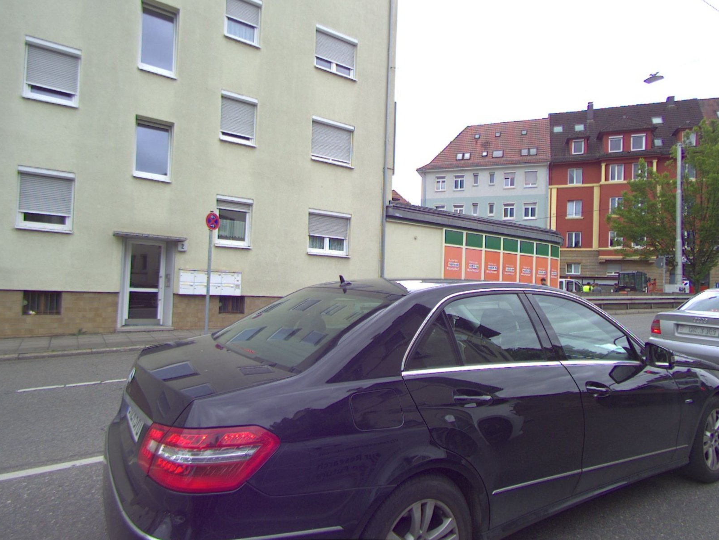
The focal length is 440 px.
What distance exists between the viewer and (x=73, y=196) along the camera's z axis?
10.4m

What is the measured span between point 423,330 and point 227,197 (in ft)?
33.7

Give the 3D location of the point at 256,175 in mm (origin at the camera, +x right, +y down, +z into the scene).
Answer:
(-3062, -2702, 13095)

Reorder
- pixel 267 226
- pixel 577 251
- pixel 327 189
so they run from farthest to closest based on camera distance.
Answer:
pixel 577 251 > pixel 327 189 > pixel 267 226

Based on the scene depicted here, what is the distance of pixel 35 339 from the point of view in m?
9.31

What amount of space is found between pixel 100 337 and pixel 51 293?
186 cm

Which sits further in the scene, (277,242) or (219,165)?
(277,242)

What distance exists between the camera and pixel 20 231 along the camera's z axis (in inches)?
387

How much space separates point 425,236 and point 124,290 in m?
10.5

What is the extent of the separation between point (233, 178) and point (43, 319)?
5.84m

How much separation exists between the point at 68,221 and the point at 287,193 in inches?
231

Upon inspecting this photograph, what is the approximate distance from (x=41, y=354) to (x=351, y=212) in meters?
9.58

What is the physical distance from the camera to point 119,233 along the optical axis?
36.0ft

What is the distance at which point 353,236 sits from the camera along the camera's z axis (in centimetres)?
1507

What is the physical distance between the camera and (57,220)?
410 inches

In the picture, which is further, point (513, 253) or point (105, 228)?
point (513, 253)

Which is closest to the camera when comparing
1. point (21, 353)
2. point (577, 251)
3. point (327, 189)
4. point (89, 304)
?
point (21, 353)

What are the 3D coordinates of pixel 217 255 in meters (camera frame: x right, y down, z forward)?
(-4.03, -0.39, 12.41)

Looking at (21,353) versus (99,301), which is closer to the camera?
(21,353)

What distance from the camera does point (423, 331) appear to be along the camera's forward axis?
11.9 feet

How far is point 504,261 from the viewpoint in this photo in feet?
64.5

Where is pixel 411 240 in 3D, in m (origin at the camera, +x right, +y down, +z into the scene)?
(1.95, -1.05, 16.64)

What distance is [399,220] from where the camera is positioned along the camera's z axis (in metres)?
16.3
